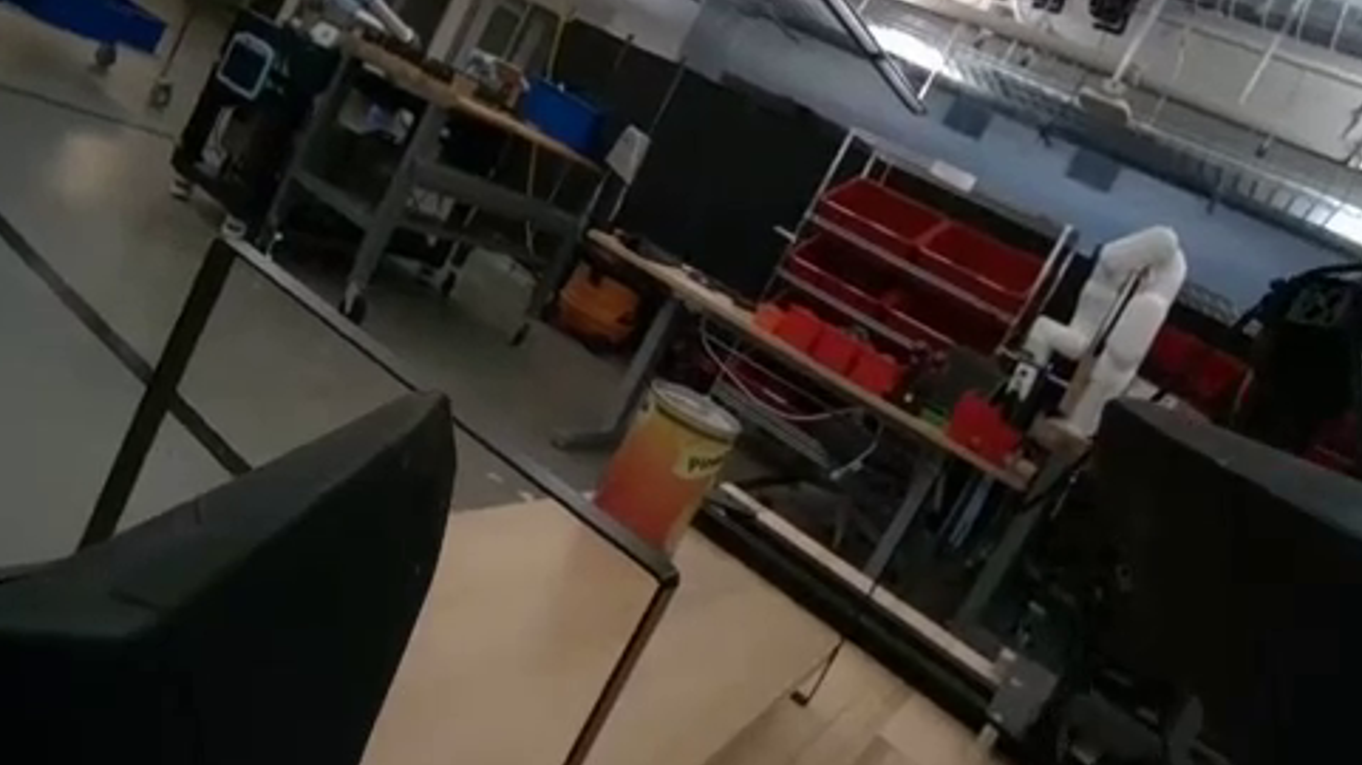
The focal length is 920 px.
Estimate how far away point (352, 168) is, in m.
3.884
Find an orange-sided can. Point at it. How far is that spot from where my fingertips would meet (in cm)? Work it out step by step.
Where the fingertips would meet: pixel (796, 447), depth ≈ 11.0 cm
Orange-sided can: pixel (678, 446), depth ≈ 58.7 cm
Forward = object depth − fingertip depth = 58.7 − 11.0 = 47.7 cm
Right of the fingertips ≈ -3.1 cm
Down from the fingertips ≈ 8.3 cm
Total distance = √(forward² + right² + down²) = √(47.7² + (-3.1)² + 8.3²) = 48.5 cm
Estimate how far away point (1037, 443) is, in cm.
269.9
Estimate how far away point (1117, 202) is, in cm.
430.5
